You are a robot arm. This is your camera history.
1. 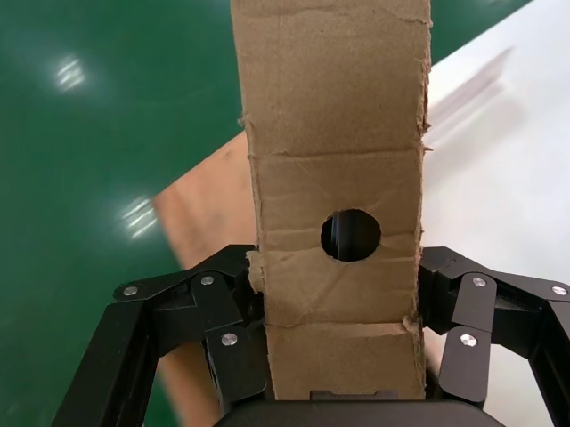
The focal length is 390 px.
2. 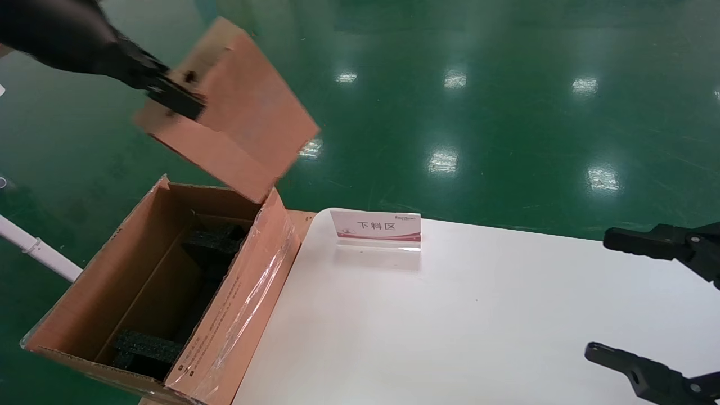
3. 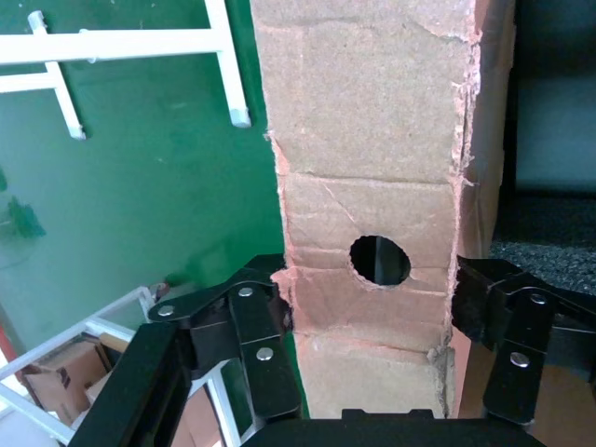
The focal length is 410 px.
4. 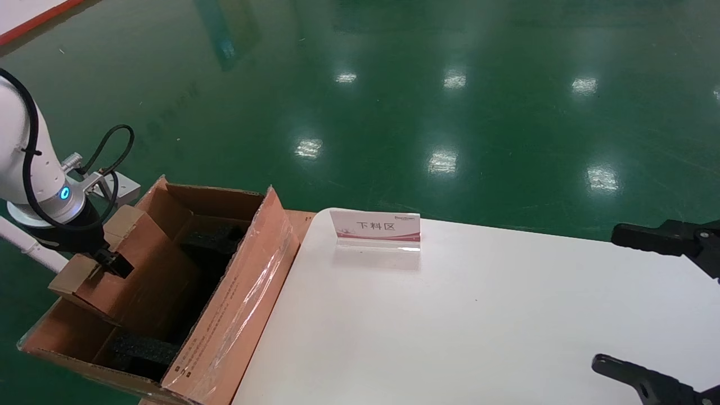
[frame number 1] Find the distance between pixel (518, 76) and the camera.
I'd estimate 0.536 m.
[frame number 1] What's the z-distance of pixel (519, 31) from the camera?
Approximately 0.534 m.
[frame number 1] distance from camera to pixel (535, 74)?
0.531 m, roughly.
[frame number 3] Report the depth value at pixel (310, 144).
Depth: 0.115 m.
